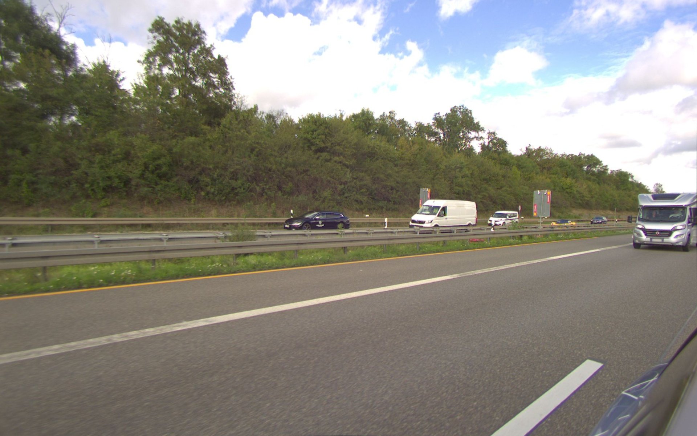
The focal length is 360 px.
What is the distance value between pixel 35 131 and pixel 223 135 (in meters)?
12.4

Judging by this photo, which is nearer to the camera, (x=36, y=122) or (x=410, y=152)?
(x=36, y=122)

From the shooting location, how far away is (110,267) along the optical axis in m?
8.69

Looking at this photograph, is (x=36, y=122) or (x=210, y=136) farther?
(x=210, y=136)

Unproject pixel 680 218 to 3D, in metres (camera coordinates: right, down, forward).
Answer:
(15.69, 0.20, 16.80)

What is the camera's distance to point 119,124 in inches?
957

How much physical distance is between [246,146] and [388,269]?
857 inches

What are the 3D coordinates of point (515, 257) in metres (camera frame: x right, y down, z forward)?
(6.18, 1.49, 12.98)

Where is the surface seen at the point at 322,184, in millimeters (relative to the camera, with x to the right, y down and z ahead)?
(-1966, -2577, 32756)

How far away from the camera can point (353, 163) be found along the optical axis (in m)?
36.1

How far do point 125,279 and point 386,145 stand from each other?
3773 centimetres

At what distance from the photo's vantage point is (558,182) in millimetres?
75633

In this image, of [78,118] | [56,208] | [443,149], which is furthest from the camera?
[443,149]

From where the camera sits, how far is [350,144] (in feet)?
130

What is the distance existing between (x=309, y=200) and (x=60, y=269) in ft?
77.1

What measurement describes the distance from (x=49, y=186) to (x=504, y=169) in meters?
57.3

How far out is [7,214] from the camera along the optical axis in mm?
18196

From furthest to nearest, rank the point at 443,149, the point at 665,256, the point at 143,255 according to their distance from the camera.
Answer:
the point at 443,149 > the point at 665,256 > the point at 143,255

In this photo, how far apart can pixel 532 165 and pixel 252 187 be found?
7108 centimetres

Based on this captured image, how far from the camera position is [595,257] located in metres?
13.0

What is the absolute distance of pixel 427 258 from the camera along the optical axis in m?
12.1

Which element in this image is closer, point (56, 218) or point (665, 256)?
point (665, 256)

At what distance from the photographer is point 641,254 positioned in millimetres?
14160
